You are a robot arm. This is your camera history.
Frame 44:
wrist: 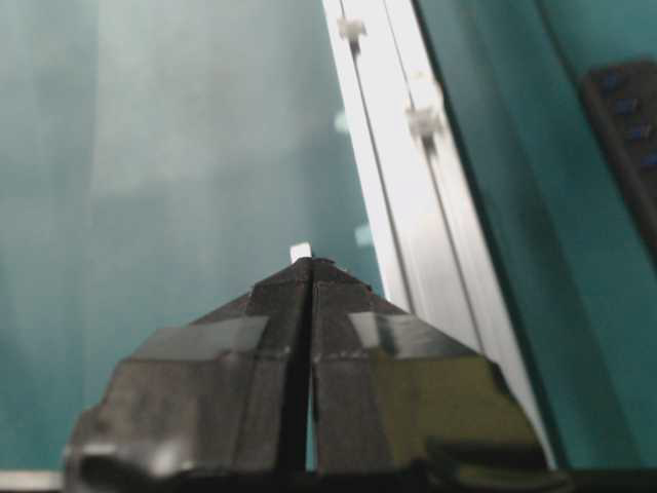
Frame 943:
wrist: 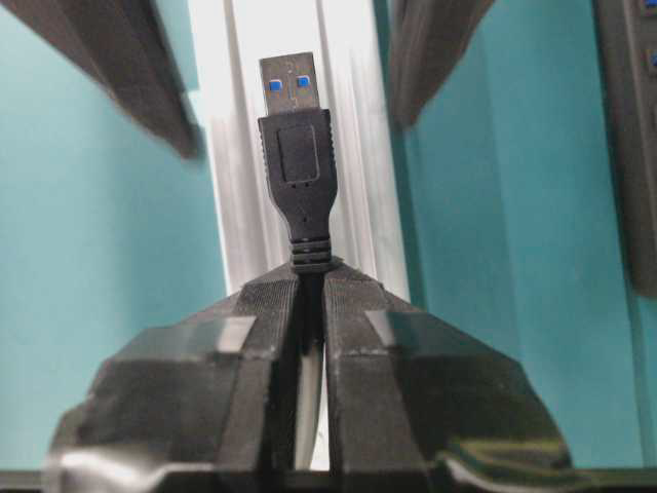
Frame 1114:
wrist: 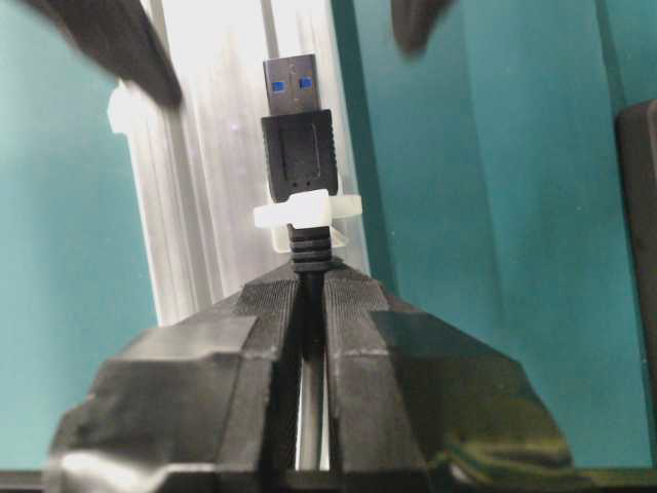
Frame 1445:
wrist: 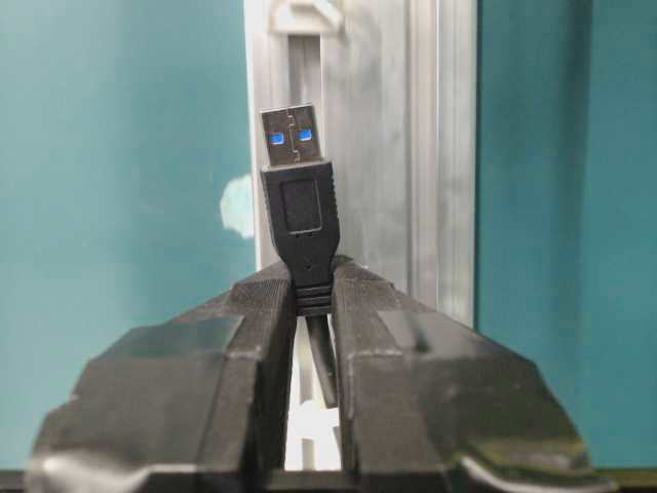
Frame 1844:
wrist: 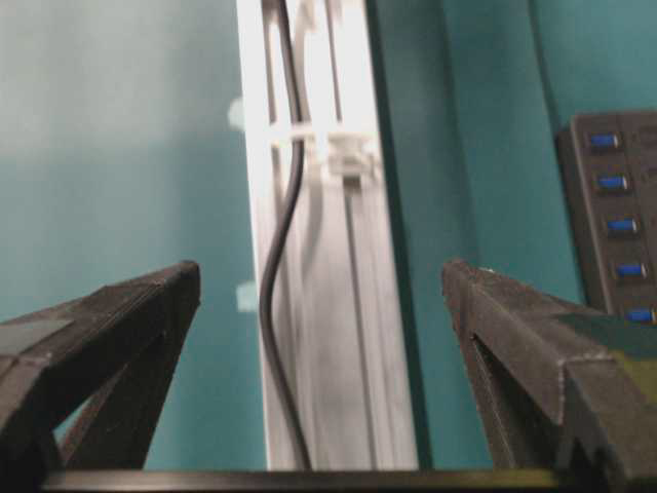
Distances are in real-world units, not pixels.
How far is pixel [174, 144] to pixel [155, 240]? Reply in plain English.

Straight line: 0.050 metres.

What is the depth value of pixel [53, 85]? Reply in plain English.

About 0.334 metres.

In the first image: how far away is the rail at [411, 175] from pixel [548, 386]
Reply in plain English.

Roughly 0.142 metres in a straight line.

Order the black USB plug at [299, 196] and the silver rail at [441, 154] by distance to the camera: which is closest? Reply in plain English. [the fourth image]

The black USB plug, by the look of it.

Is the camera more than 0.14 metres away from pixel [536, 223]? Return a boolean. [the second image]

True

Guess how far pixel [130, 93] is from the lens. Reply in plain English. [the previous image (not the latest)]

Maybe 0.198 metres.

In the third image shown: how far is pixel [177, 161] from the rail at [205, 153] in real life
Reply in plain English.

Roughly 0.008 metres in a straight line.

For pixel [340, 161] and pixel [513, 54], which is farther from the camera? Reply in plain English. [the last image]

Looks like pixel [513, 54].

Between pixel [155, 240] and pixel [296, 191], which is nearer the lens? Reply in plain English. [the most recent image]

The nearer one is pixel [296, 191].

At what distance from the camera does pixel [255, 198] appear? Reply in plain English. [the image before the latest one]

Maybe 0.199 metres.

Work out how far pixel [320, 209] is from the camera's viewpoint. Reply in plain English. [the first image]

About 0.427 metres.

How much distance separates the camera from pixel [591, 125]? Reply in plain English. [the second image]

Maybe 0.255 metres.

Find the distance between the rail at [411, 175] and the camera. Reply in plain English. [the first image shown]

Maybe 0.396 metres.

